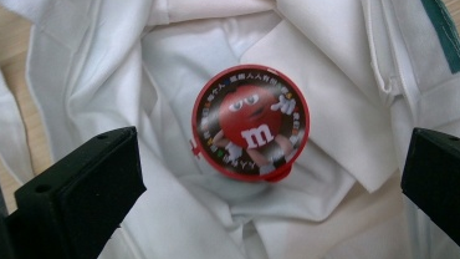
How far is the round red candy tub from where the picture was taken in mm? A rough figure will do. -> 145 mm.
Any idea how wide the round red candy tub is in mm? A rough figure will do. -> 63 mm.
